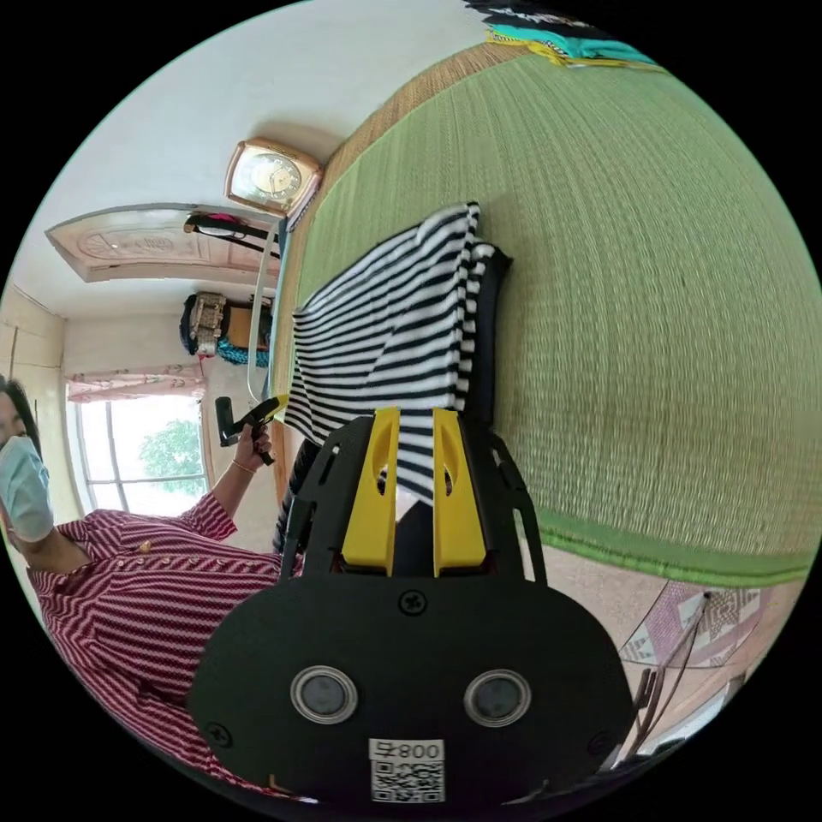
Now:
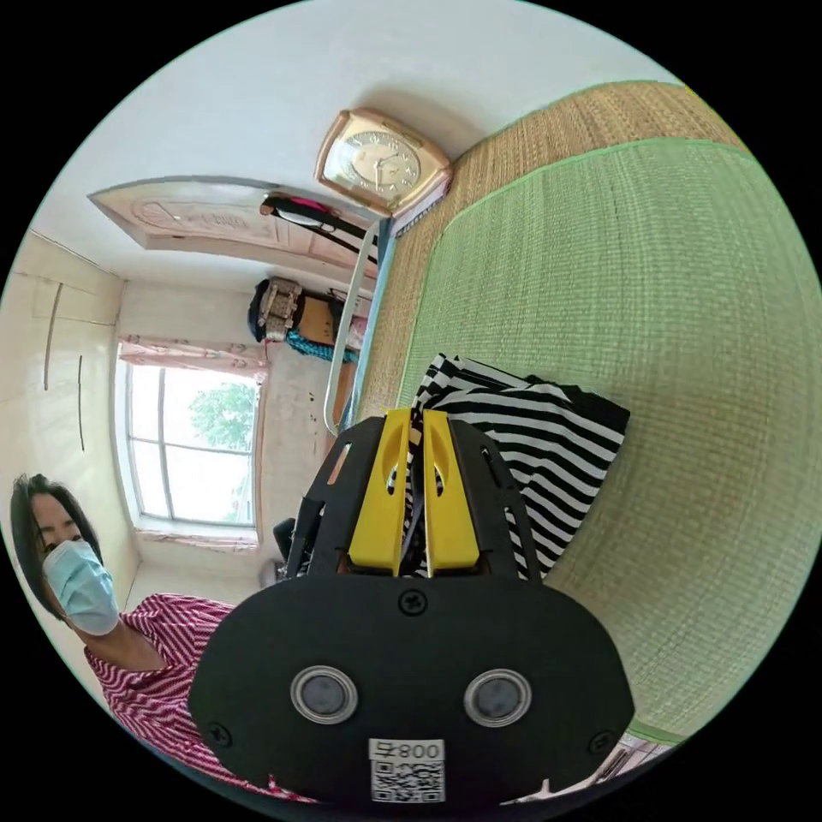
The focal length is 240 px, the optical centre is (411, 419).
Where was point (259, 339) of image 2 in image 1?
[193, 352]
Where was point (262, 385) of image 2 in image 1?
[202, 402]
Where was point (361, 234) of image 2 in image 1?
[265, 235]
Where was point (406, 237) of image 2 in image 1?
[296, 230]
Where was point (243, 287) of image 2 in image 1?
[174, 308]
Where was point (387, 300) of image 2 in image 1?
[285, 285]
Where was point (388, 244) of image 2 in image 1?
[286, 239]
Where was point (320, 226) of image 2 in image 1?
[233, 234]
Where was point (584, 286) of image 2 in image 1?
[367, 210]
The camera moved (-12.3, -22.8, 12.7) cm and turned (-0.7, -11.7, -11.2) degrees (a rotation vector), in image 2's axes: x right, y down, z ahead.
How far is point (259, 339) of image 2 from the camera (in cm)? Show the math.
Match in image 1: (193, 352)
Lens distortion: too large to triangulate
Depth ≈ 155.3 cm
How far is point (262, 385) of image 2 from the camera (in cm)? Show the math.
Match in image 1: (202, 402)
Lens distortion: too large to triangulate
Depth ≈ 216.6 cm
